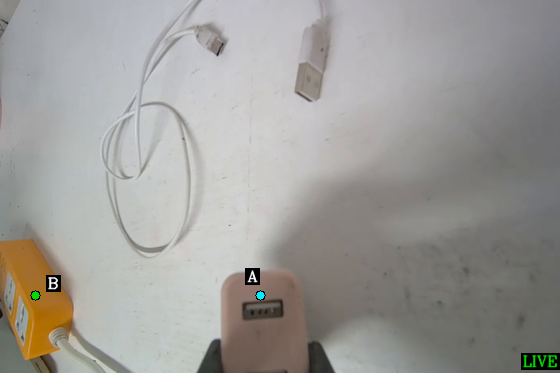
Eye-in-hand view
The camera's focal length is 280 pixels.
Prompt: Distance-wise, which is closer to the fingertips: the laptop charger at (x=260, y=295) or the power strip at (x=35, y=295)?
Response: the laptop charger

